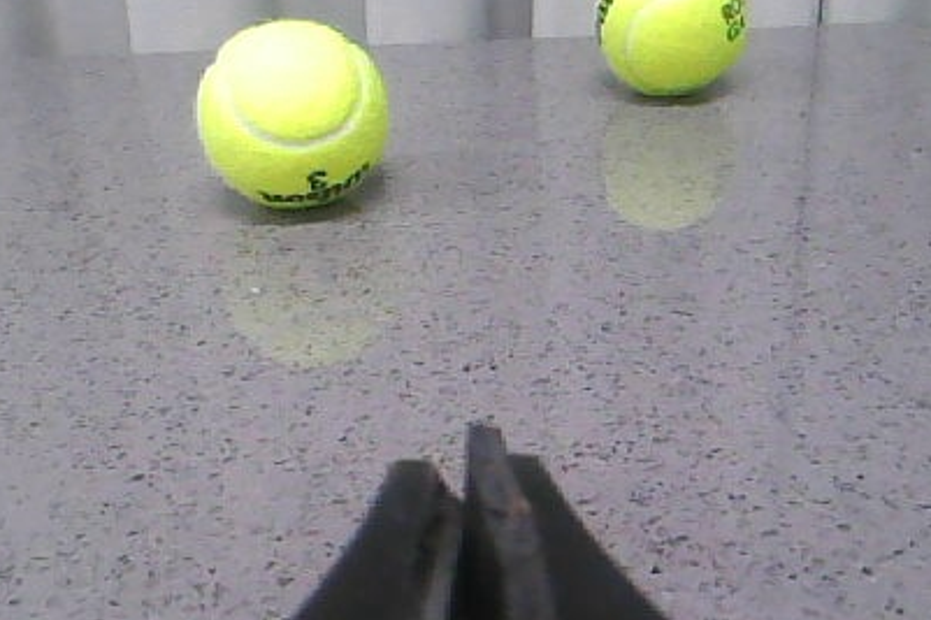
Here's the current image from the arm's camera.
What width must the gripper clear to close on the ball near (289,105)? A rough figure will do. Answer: ~7 cm
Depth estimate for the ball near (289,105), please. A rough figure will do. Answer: ~40 cm
